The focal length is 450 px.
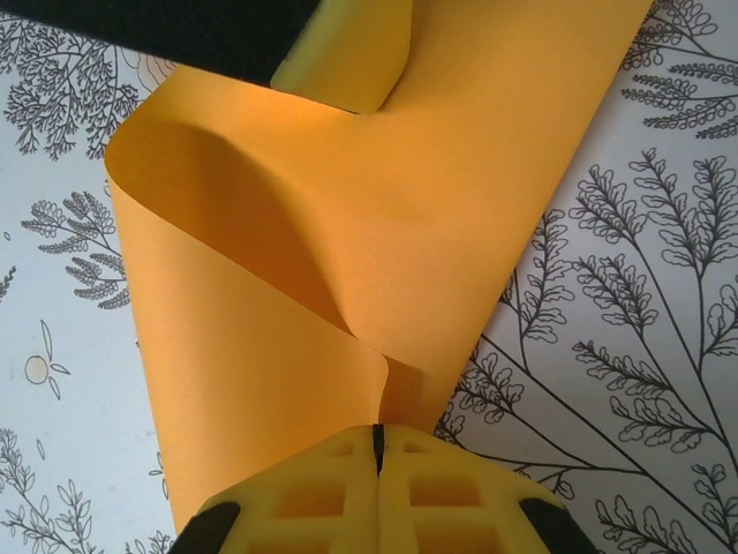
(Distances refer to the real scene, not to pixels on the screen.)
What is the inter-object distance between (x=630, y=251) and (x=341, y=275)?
58mm

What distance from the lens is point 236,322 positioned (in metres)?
0.100

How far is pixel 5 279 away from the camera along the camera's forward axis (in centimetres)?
13.0

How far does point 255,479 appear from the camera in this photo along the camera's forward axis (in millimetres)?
69

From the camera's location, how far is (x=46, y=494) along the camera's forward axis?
0.121 metres

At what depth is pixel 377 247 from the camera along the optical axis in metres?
0.096

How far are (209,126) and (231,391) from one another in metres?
0.063

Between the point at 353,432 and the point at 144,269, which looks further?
the point at 144,269

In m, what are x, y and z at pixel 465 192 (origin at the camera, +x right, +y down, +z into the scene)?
(0.019, -0.017, 0.092)

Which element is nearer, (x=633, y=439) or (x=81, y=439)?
(x=633, y=439)

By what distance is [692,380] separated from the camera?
8.2 centimetres

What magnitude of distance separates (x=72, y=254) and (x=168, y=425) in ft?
0.193

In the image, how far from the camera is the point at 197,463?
9.9 centimetres

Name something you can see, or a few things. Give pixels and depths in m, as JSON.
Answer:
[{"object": "sheet", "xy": [290, 382], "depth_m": 0.098}]

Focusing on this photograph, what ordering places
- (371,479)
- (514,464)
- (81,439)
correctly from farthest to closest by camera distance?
(81,439)
(514,464)
(371,479)

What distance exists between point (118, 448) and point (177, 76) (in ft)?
0.315

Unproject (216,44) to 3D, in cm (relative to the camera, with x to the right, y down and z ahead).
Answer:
(-2.0, -3.0, 5.8)

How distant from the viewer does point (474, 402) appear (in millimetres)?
92
